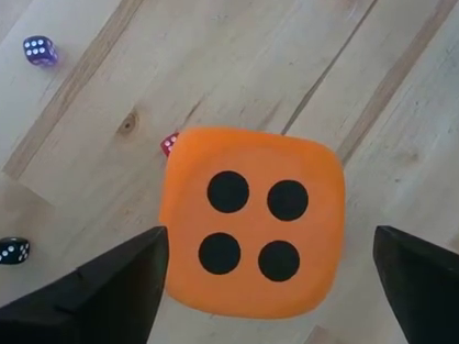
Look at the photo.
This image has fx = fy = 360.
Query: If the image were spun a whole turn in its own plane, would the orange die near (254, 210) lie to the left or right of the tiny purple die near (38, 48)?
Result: right
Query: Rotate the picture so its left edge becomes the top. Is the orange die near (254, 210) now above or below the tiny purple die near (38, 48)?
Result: below
